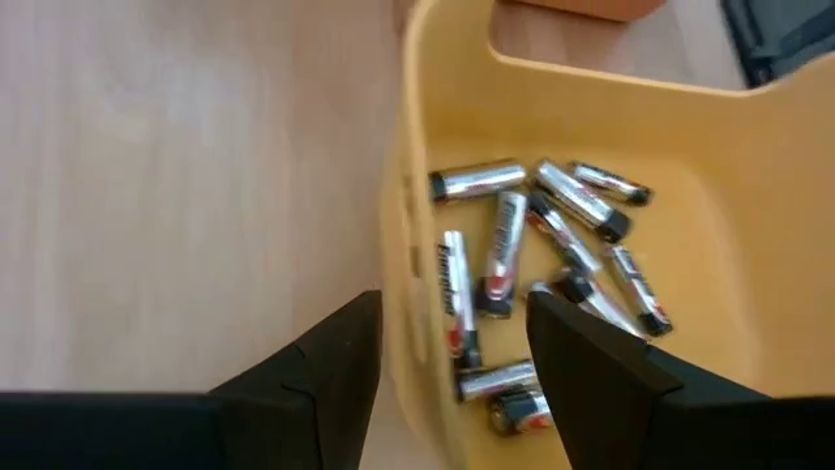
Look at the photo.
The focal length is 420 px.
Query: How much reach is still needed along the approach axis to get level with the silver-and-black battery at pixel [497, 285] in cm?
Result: 5.6
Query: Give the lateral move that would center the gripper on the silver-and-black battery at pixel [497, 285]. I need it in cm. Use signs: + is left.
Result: -2.0
